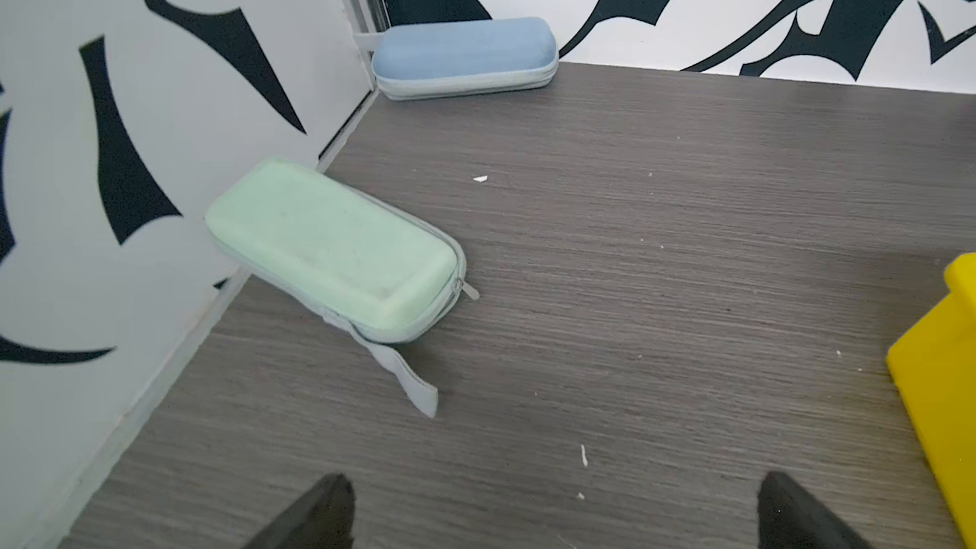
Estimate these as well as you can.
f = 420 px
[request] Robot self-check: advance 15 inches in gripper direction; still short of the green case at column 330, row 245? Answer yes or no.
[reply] No.
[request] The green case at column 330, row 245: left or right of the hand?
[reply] Left.
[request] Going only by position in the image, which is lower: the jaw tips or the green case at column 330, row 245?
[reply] The jaw tips.
